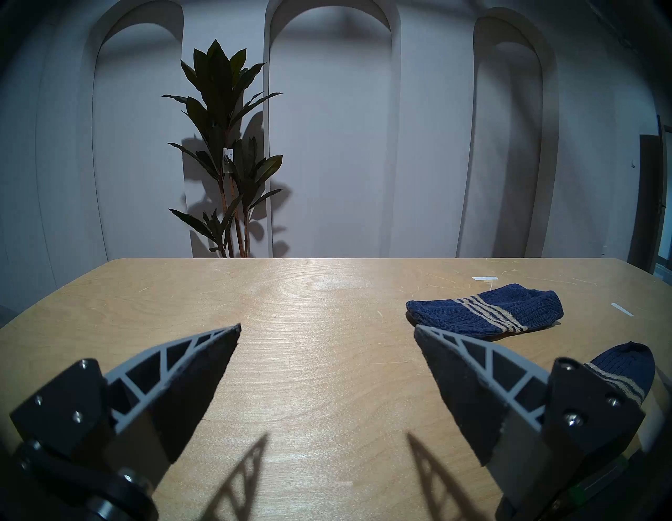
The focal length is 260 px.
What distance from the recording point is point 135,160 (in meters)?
1.555

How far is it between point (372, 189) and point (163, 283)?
1.601m

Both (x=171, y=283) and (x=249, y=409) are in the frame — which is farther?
(x=171, y=283)

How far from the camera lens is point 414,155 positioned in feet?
5.102

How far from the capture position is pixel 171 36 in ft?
4.364

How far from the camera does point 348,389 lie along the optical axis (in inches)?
7.26

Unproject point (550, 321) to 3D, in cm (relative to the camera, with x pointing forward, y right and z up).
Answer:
(25.2, 24.8, -7.1)

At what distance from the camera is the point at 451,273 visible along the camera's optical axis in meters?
0.409

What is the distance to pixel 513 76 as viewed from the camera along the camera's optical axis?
1592 mm

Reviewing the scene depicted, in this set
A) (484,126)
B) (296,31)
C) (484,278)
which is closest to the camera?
(484,278)

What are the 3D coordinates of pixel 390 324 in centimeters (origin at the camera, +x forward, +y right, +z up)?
(27.1, 6.4, -7.0)

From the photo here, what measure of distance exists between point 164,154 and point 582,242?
3.341m

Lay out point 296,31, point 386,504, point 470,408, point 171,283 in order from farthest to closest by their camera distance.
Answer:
1. point 296,31
2. point 171,283
3. point 386,504
4. point 470,408

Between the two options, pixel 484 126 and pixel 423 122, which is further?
pixel 484 126

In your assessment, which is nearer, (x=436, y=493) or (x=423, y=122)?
(x=436, y=493)

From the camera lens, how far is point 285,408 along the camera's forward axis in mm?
167

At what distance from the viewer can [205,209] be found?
1.537 metres

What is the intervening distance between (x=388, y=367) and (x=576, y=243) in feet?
8.598

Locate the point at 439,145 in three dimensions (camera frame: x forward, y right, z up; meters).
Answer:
(1.546, 0.688, 0.716)

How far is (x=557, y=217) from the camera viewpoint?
1752mm

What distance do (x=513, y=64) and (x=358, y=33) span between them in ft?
3.982

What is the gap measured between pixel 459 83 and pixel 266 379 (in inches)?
75.59

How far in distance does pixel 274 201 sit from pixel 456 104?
1341 mm
